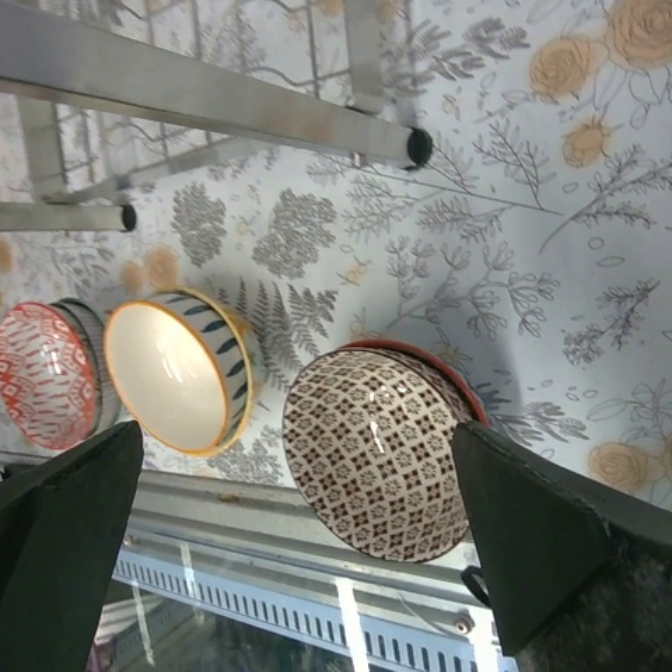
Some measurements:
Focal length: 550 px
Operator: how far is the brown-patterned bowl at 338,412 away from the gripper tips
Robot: 18 centimeters
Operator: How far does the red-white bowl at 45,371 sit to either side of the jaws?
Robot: 22 centimeters to the left
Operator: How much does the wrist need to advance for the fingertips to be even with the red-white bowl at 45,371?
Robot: 20 centimeters
